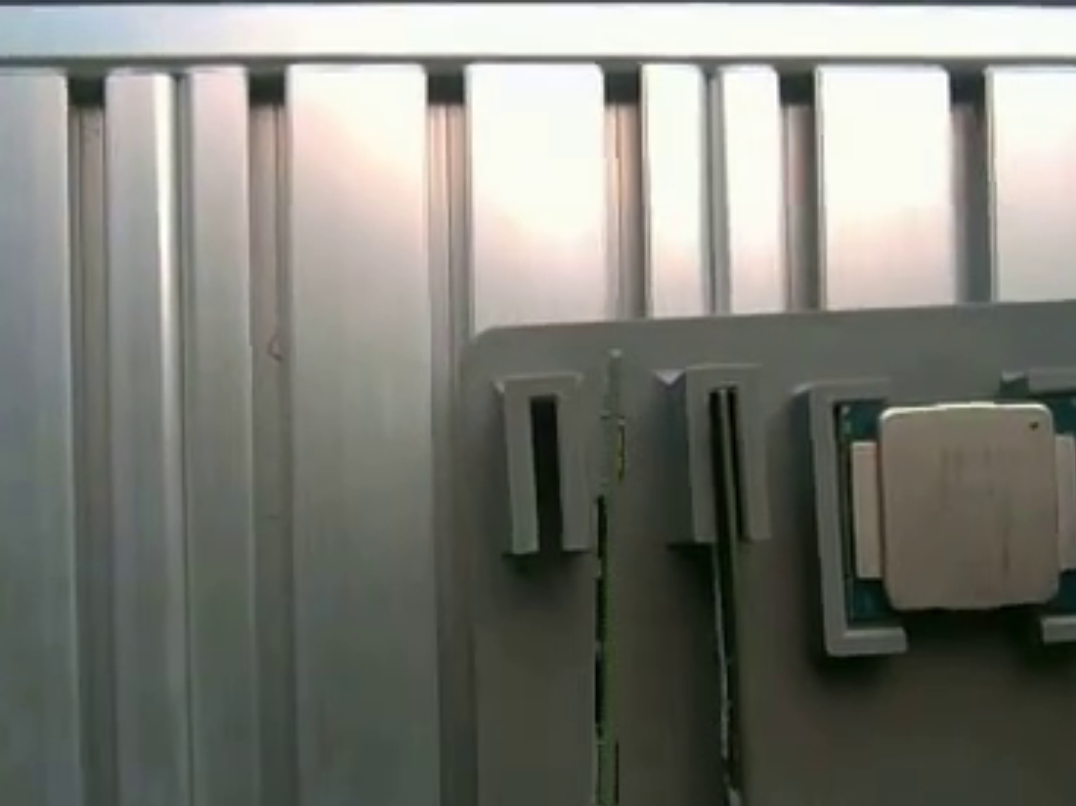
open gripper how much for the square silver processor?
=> 38 mm.
